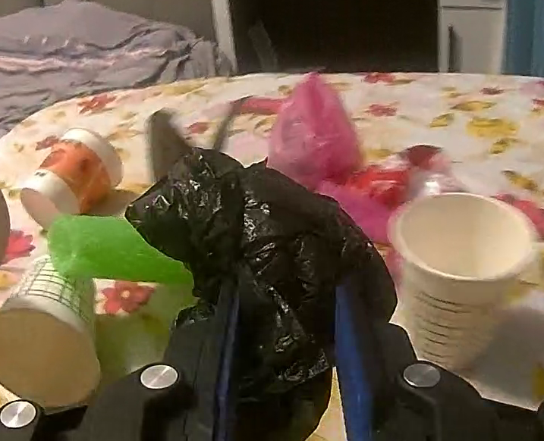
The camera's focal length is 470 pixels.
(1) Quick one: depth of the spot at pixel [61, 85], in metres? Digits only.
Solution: 1.262
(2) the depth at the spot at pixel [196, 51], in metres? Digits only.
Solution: 1.453
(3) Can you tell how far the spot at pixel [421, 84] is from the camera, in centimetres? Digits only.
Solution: 60.1
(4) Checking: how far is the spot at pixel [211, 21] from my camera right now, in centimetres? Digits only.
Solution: 161.6
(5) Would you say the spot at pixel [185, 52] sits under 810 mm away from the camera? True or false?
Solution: False
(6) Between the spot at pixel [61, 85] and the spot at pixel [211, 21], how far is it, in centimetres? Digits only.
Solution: 63.6
